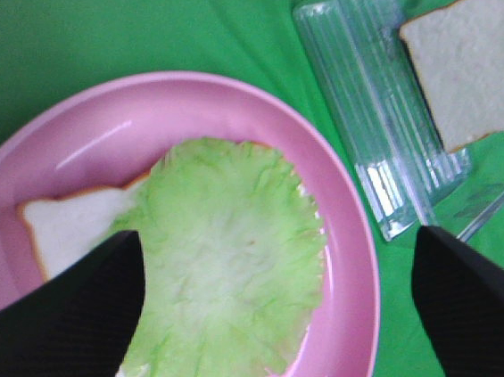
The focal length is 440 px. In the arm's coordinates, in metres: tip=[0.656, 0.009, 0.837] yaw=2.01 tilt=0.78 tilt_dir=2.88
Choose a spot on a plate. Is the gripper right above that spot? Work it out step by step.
Plate: at (102, 136)
Where the gripper would land: (169, 248)
Offset right in the picture: about -0.028 m
Offset up in the picture: about 0.049 m
Picture right, in the arm's axes = (cos(yaw), sin(yaw)) = (cos(2.01), sin(2.01)) = (-0.425, 0.905)
Picture up, in the arm's axes = (-sin(yaw), cos(yaw)) = (-0.905, -0.425)
Move = offset right * picture right + offset up * picture up = -0.028 * (-0.425, 0.905) + 0.049 * (-0.905, -0.425) = (-0.032, -0.046) m
Goal = tip + move = (0.656, 0.009) + (-0.032, -0.046) = (0.624, -0.037) m
Length of the move = sqrt((-0.032)^2 + (-0.046)^2) = 0.056 m
Lined up (within 0.02 m)? 0.056 >= 0.02, so no
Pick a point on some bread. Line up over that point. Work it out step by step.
Bread: at (488, 51)
Where the gripper would land: (169, 248)
Offset right in the picture: about 0.216 m
Offset up in the picture: about 0.135 m
Picture right, in the arm's axes = (cos(yaw), sin(yaw)) = (cos(2.01), sin(2.01)) = (-0.425, 0.905)
Picture up, in the arm's axes = (-sin(yaw), cos(yaw)) = (-0.905, -0.425)
Move = offset right * picture right + offset up * picture up = 0.216 * (-0.425, 0.905) + 0.135 * (-0.905, -0.425) = (-0.214, 0.138) m
Goal = tip + move = (0.656, 0.009) + (-0.214, 0.138) = (0.442, 0.147) m
Length of the move = sqrt((-0.214)^2 + 0.138^2) = 0.255 m
Lined up before the move (within 0.02 m)? 0.255 >= 0.02, so no
